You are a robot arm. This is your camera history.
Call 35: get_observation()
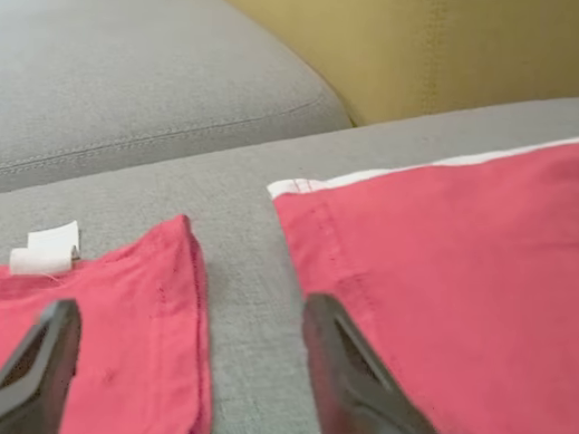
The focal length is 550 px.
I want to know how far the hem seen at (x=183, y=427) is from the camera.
about 150 mm
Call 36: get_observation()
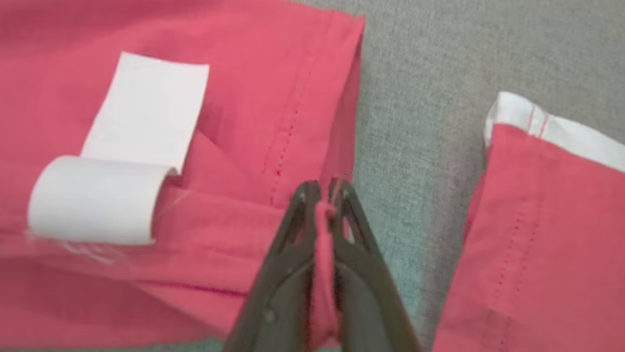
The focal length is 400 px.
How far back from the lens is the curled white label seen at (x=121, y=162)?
about 95 mm
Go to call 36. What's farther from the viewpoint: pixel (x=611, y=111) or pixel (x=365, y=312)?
pixel (x=611, y=111)
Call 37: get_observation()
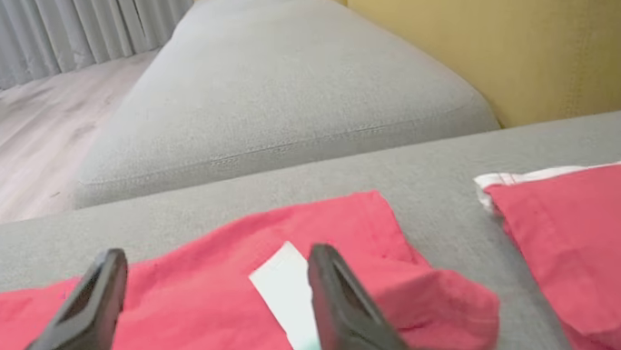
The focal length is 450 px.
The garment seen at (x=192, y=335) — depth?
about 188 mm
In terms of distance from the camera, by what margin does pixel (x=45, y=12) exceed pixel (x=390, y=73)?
about 2563 mm
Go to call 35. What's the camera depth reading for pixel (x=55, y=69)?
about 590 mm
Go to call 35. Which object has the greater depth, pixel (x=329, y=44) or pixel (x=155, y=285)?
pixel (x=329, y=44)
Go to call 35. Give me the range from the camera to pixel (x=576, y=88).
about 526 mm
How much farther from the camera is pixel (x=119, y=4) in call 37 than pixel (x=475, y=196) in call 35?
3083 mm
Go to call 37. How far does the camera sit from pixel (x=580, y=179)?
about 246 mm
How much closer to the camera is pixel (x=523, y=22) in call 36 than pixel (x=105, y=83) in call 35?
364 mm
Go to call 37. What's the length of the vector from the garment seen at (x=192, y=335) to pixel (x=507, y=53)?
about 536 mm
